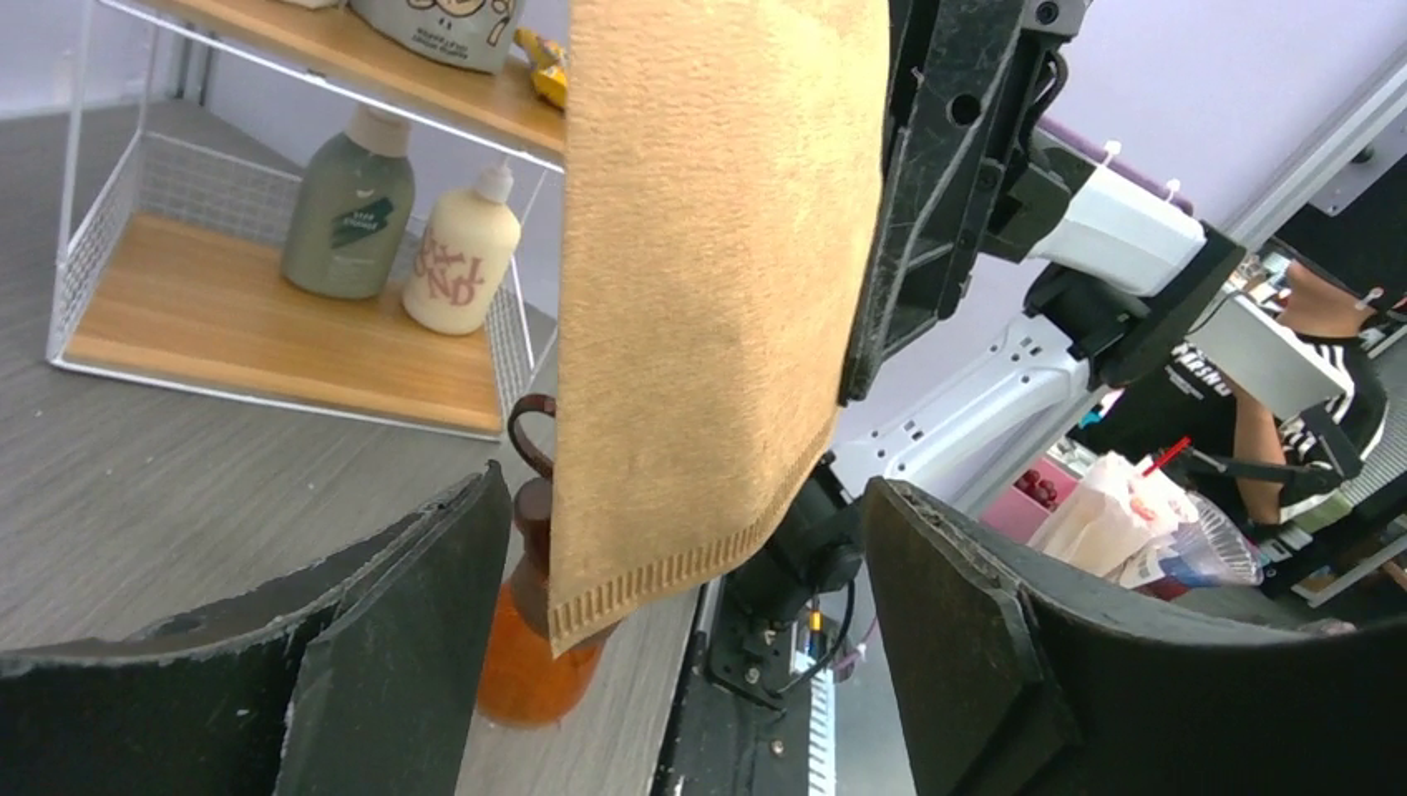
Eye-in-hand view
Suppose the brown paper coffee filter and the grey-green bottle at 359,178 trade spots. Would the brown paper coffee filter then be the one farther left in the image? yes
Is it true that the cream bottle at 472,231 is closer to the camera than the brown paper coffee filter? no
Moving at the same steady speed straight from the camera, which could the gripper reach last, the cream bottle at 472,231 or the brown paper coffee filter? the cream bottle
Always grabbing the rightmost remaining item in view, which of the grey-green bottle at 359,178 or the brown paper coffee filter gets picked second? the grey-green bottle
